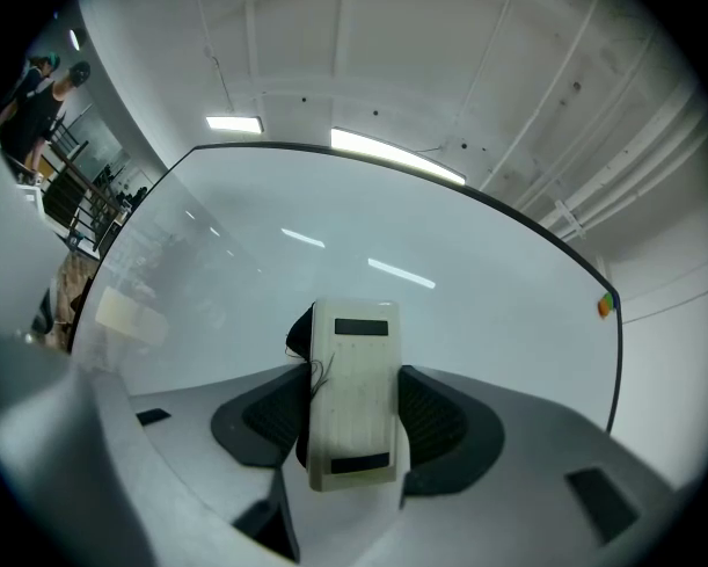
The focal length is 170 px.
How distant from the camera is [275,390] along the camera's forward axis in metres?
0.063

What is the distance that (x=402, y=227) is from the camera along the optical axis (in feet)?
0.616

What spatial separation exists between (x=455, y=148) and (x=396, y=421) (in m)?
2.302

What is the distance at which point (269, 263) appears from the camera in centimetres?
17.7

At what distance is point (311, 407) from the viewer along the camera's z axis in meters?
0.079

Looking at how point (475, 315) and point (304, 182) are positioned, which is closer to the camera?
point (475, 315)

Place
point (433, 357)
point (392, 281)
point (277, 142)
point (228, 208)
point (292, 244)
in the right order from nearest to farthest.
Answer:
point (433, 357) → point (392, 281) → point (292, 244) → point (228, 208) → point (277, 142)

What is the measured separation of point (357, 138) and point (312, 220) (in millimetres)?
1548

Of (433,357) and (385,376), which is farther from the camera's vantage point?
(433,357)

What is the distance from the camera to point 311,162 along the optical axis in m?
0.248

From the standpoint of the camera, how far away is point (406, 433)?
0.250 ft

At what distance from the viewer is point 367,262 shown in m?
0.173

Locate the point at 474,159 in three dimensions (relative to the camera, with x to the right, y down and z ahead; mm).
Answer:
(1290, -1323, 1416)

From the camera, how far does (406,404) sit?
77 millimetres

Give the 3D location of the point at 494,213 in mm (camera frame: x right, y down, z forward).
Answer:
(194, -96, 195)

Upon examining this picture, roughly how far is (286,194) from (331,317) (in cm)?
20.3

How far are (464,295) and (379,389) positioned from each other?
12.6cm

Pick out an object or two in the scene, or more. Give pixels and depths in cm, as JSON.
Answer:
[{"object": "eraser", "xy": [354, 392], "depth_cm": 8.4}]
